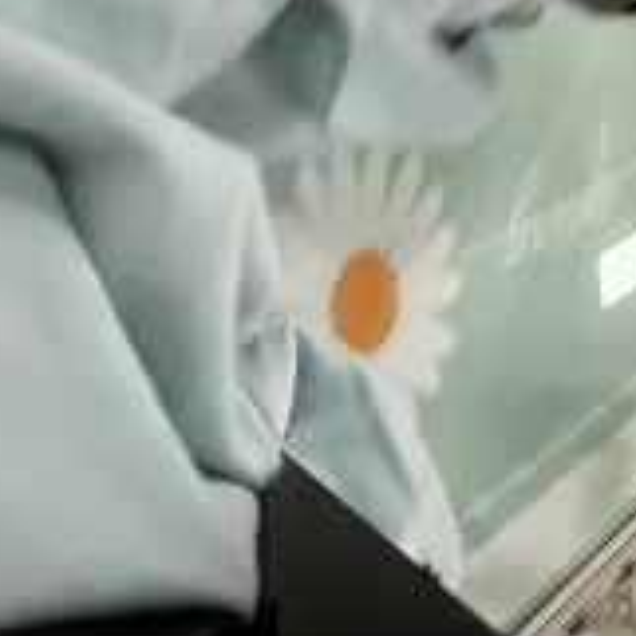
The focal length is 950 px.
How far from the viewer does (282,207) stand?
32.2cm

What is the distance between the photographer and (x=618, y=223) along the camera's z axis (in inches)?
19.03

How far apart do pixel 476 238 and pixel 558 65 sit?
0.306 ft

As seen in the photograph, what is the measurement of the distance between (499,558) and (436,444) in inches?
2.89

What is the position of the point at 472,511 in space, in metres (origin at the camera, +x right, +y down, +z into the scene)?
(0.067, 0.084, 0.418)

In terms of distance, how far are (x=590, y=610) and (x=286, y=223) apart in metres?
0.284

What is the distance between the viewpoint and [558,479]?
46.6 cm

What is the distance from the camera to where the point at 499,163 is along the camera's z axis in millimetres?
407

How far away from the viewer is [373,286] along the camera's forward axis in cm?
36.0

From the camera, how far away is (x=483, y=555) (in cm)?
42.5

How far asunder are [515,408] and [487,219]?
91 mm

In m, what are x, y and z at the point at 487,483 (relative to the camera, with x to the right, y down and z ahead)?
(0.075, 0.073, 0.425)

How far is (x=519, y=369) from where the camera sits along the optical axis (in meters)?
0.436

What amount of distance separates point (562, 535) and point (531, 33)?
0.776ft

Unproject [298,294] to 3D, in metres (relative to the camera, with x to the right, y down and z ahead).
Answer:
(-0.007, -0.008, 0.333)

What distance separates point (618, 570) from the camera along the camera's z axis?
0.500 meters

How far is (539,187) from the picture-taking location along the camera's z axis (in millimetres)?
431

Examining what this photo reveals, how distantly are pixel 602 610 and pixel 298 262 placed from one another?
28.0 cm
